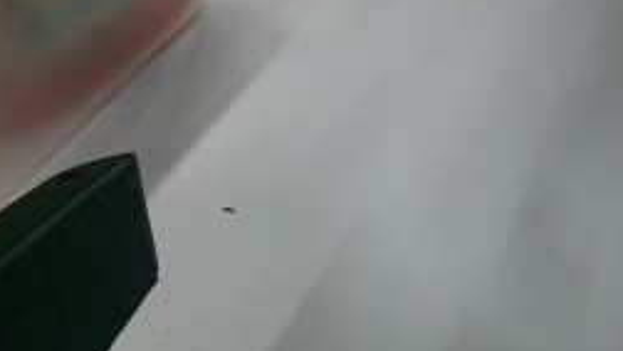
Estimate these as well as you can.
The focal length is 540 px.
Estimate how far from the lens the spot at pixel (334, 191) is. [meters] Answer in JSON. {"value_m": 0.153}
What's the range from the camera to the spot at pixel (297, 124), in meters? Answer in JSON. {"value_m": 0.169}
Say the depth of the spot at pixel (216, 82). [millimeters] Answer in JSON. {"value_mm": 186}
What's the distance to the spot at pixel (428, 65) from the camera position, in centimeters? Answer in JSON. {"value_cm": 17.3}
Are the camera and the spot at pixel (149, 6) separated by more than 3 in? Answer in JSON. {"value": true}
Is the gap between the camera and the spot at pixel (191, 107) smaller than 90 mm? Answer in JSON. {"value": false}
